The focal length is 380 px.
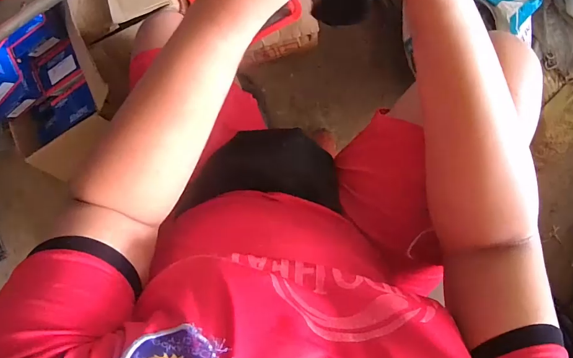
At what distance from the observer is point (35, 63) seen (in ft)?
2.614

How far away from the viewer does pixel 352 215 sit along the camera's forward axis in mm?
438

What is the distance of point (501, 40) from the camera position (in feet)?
1.058

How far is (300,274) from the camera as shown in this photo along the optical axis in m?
0.306

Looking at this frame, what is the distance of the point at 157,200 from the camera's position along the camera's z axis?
0.335m

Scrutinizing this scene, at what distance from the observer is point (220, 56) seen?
0.263 metres

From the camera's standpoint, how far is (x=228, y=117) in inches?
22.19

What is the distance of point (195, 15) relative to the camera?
25.1 cm

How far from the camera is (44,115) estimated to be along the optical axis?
36.91 inches
